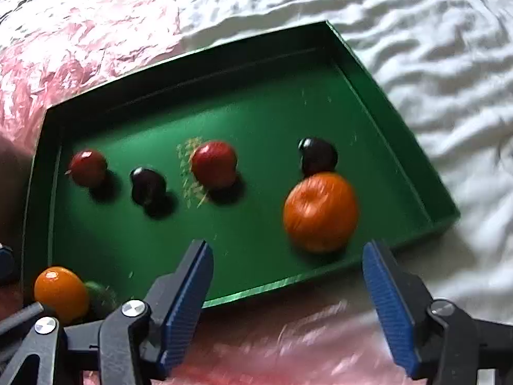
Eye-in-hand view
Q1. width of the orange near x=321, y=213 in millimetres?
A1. 45

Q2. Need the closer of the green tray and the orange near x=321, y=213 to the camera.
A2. orange

